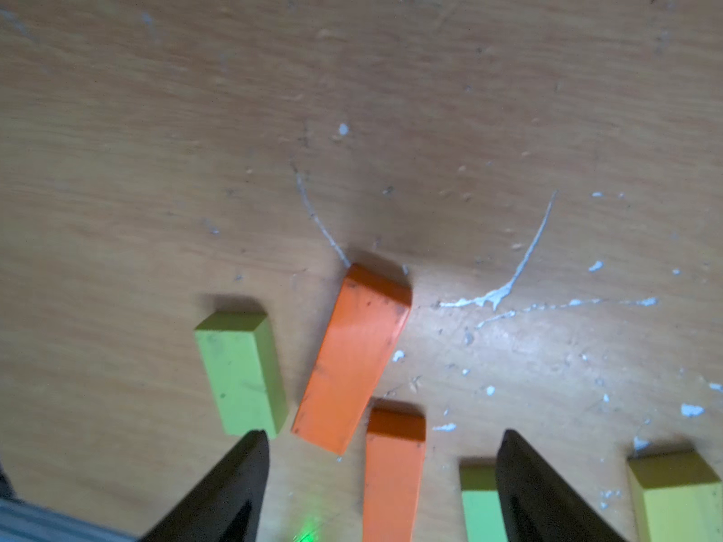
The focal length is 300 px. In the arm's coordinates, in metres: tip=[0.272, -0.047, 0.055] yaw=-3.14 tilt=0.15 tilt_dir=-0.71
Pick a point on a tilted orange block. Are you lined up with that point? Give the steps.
Tilted orange block: pixel (354, 357)
Where the gripper would land: (384, 367)
Gap right in the picture ≈ -0.013 m
Gap up in the picture ≈ 0.003 m
Picture right, in the arm's axes = (cos(yaw), sin(yaw)) = (cos(-3.14), sin(-3.14)) = (-1.000, -0.002)
Picture up, in the arm's axes = (-sin(yaw), cos(yaw)) = (0.002, -1.000)
Move = gap right · picture right + gap up · picture up = -0.013 · (-1.000, -0.002) + 0.003 · (0.002, -1.000) = (0.013, -0.003) m
Goal = tip + move = (0.272, -0.047) + (0.013, -0.003) = (0.285, -0.050) m
Distance to move = √(0.013² + (-0.003)²) = 0.013 m
Lined up (within 0.02 m)? 0.013 < 0.02, so yes
